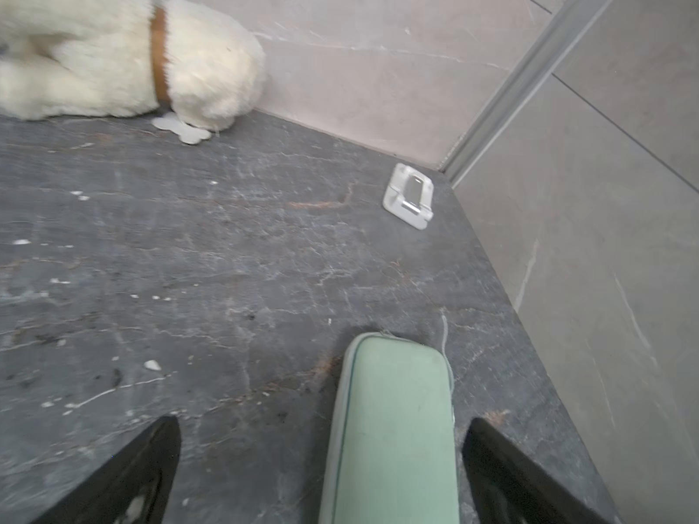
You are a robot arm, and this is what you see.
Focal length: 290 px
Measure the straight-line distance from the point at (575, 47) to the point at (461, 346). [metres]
0.425

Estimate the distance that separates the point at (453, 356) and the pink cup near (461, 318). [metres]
Not in view

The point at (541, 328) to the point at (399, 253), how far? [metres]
0.226

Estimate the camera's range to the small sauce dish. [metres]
Not found

